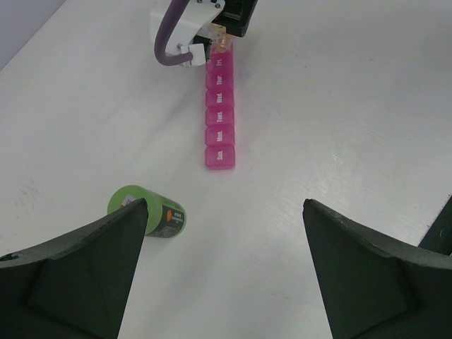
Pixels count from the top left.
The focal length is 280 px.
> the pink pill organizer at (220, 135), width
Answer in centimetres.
Around 3.6 cm
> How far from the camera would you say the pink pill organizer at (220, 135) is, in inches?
Around 14.3 in
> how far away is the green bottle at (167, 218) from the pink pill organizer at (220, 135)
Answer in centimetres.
Around 12.9 cm
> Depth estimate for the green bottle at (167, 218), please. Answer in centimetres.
Around 30.2 cm
